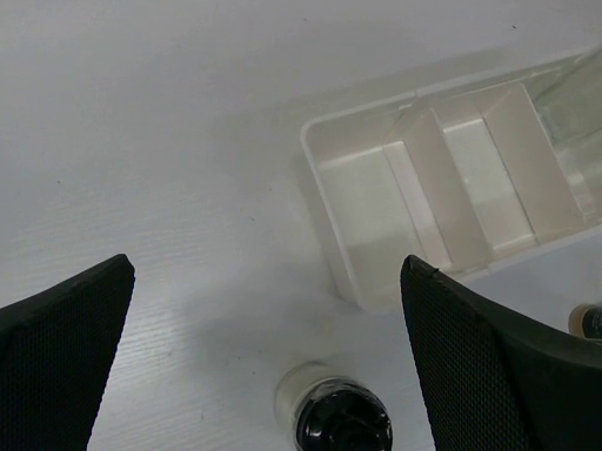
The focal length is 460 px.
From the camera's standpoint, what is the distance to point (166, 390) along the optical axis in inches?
14.21

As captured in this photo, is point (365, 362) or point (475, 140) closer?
point (365, 362)

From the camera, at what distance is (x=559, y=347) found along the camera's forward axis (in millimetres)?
78

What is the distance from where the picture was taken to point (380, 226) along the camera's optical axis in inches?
16.23

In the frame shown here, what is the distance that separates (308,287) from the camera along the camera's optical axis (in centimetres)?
39.5

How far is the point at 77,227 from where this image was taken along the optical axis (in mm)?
374

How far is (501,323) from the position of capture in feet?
0.30

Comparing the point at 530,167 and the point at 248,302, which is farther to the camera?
the point at 530,167

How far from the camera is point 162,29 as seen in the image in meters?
0.42

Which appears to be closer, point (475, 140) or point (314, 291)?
point (314, 291)

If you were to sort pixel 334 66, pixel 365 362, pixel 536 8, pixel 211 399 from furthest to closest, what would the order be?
pixel 536 8 > pixel 334 66 > pixel 365 362 > pixel 211 399

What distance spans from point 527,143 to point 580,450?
0.39 metres

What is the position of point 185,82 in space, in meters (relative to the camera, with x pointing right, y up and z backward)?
(-0.106, 0.131, -0.414)

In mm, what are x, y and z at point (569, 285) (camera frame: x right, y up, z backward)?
(247, -55, -433)

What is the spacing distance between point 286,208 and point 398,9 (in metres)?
0.24

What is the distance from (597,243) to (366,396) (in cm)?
30.9

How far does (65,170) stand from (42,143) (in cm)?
3.2

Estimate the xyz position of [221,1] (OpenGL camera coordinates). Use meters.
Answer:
(-0.077, 0.217, -0.436)

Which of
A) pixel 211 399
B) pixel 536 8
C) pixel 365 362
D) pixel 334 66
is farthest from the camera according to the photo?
pixel 536 8

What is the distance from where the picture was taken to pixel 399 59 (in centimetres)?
45.3

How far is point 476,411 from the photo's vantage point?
0.09 metres

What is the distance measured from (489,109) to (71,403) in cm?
42.5

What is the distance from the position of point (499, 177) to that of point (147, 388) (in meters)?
0.36
